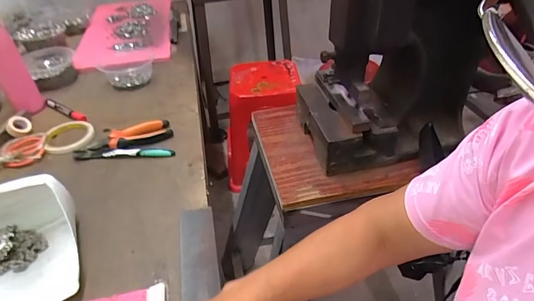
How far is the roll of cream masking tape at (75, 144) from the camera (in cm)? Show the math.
Edges: (43, 145), (94, 128)
Physical size parallel to the image plane ≈ 10.6 cm
Size in pixels = √((94 − 43)² + (145 − 128)²) = 54 px
Focal length ≈ 360 px
Depth = focal length × physical size / size in pixels = 360 × 10.6 / 54 = 70.7 cm
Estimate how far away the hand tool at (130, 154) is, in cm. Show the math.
Edges: (72, 155), (175, 152)
Physical size parallel to the image plane ≈ 18.9 cm
Size in pixels = √((175 − 72)² + (155 − 152)²) = 103 px
Depth = focal length × physical size / size in pixels = 360 × 18.9 / 103 = 66.1 cm
